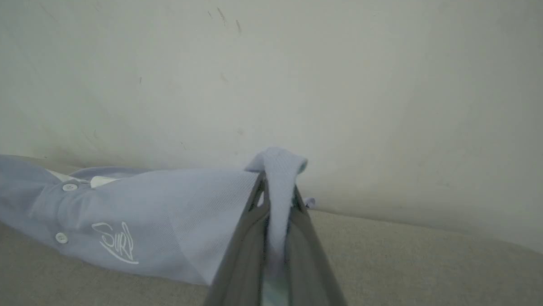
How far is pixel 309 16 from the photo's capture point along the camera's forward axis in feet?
0.74

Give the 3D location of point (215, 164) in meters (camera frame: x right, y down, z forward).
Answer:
(-0.105, 0.022, 0.423)

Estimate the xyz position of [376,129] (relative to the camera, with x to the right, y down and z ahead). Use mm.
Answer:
(140, -32, 295)

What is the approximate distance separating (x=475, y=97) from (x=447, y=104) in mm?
28

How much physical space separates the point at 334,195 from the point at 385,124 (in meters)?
0.17

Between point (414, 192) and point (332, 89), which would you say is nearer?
point (332, 89)

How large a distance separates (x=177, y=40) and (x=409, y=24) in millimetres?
262

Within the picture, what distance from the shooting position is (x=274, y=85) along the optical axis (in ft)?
0.94

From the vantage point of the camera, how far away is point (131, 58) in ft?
1.02

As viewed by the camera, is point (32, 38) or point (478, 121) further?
point (32, 38)

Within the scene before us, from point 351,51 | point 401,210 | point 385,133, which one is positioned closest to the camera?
point 351,51

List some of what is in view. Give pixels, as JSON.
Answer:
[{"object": "garment", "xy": [168, 222]}]

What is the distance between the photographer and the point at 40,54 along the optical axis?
1.177ft

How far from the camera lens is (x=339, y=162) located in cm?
34.8

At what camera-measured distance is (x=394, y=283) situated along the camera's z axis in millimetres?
232

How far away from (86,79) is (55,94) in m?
0.11

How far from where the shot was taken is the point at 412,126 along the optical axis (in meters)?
0.28

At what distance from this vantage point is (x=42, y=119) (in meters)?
0.47
